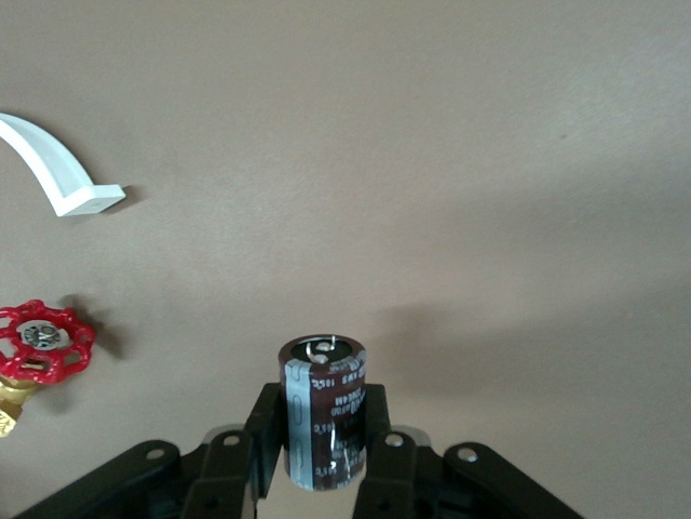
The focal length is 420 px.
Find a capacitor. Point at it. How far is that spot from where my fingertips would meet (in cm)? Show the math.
Where the fingertips would meet: pixel (322, 422), depth ≈ 16.4 cm
Capacitor: pixel (322, 367), depth ≈ 13.4 cm
Ahead = object depth − fingertip depth = 13.4 − 16.4 = -3.0 cm
Right of the fingertips ≈ 0.2 cm
Down from the fingertips ≈ -2.9 cm
Straight-line distance = √(ahead² + right² + down²) = √((-3.0)² + 0.2² + (-2.9)²) = 4.2 cm
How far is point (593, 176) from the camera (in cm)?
19.3
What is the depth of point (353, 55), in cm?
20.3
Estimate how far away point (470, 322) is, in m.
0.21
